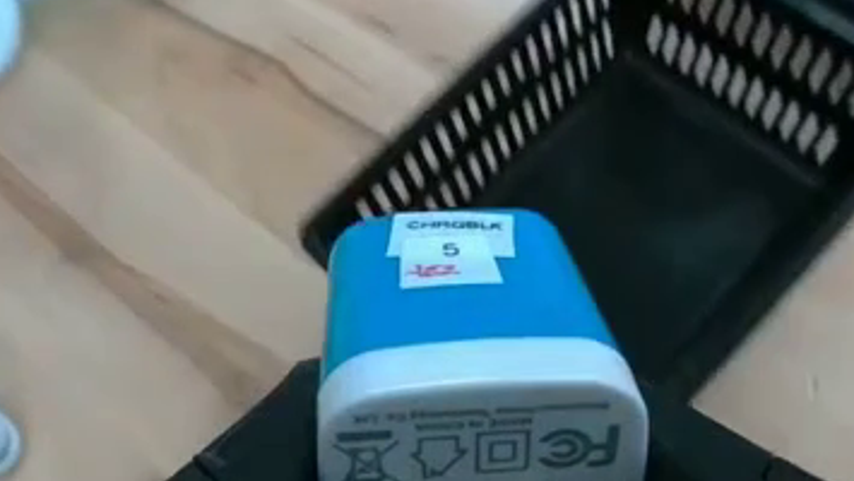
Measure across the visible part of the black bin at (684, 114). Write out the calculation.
Real size ≈ 11.0 cm
Edges: (492, 46), (776, 298)
Size in pixels = √((776 − 492)² + (298 − 46)²) = 380 px
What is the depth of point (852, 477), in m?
0.231
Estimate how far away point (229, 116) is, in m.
0.317
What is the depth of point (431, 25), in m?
0.316
